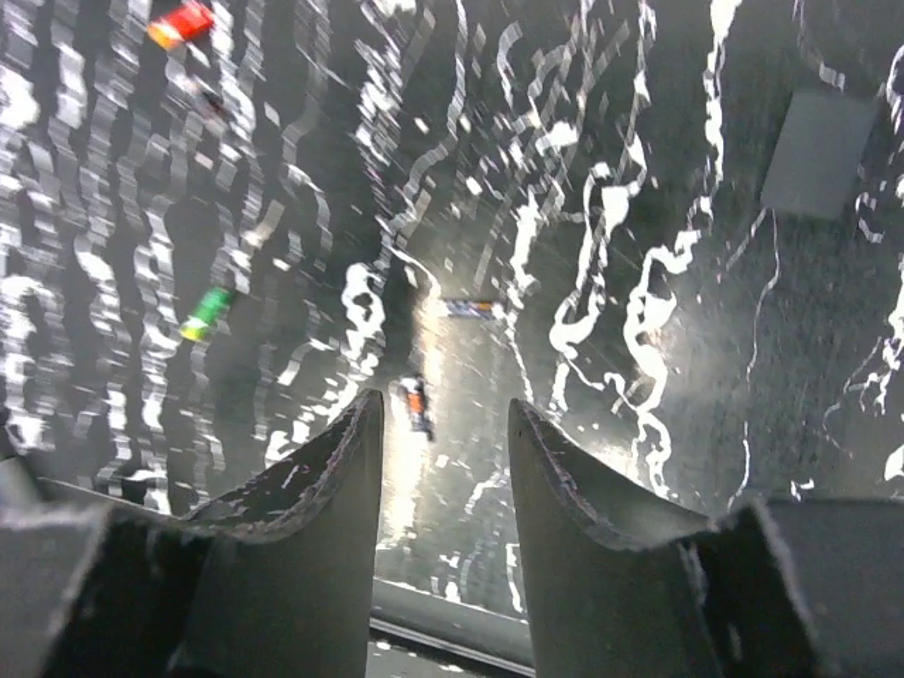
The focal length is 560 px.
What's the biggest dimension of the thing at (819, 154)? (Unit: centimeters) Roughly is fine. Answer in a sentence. The longest measurement of the thing at (819, 154) is around 6 cm.
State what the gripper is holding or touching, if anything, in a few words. Nothing; its jaws are open.
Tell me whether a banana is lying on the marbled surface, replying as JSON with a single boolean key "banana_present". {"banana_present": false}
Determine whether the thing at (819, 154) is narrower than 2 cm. No.
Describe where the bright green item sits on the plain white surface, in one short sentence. The surface isn't plain white but dark with white marbled veins, and the green item sits on its left side.
